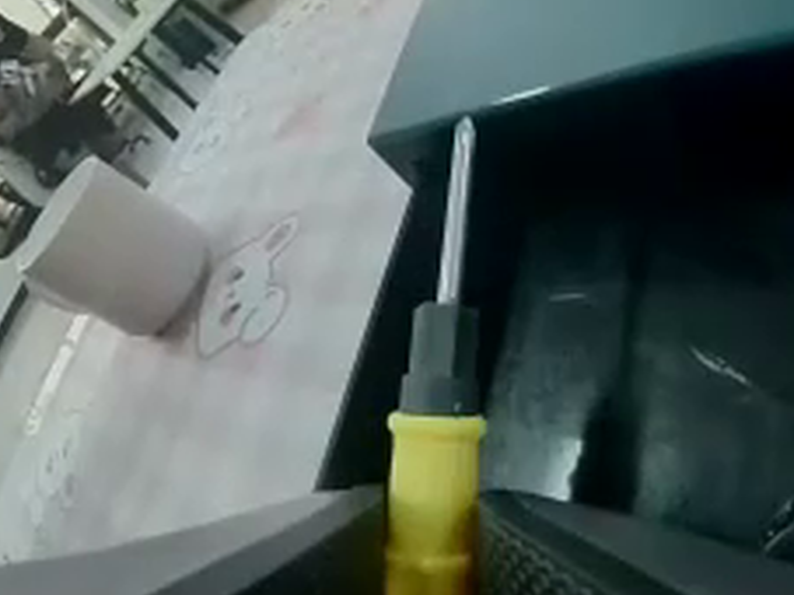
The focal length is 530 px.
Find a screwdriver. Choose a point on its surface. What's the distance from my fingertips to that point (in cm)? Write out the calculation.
Where the fingertips would meet: pixel (406, 496), depth ~ 10.7 cm
Screwdriver: pixel (431, 505), depth ~ 9.6 cm
Forward = object depth - fingertip depth = 9.6 - 10.7 = -1.1 cm
Right of the fingertips ~ 0.6 cm
Down from the fingertips ~ -0.3 cm
Total distance = sqrt(forward**2 + right**2 + down**2) = sqrt((-1.1)**2 + 0.6**2 + (-0.3)**2) = 1.3 cm
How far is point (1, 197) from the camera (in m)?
3.362
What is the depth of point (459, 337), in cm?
10.6
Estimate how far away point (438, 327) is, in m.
0.107
